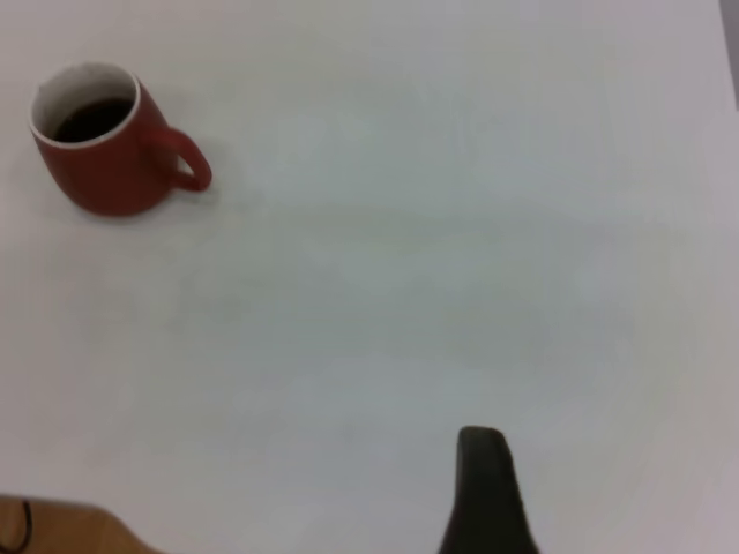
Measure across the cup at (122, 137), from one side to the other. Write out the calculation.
Actual span ≈ 9.7 cm
Edge pixels: (63, 189), (157, 107)
Apparent span = sqrt((157 - 63)^2 + (189 - 107)^2) = 125 px
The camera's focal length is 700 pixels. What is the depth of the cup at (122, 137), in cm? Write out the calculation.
Depth = focal length * actual span / apparent span = 700 * 9.7 / 125 = 54.3 cm
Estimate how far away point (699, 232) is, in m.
0.562
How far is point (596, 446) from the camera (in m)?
0.487
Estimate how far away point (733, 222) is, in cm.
56.7
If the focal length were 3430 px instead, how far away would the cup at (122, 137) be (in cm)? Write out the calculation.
Depth = focal length * actual span / apparent span = 3430 * 9.7 / 125 = 266.2 cm
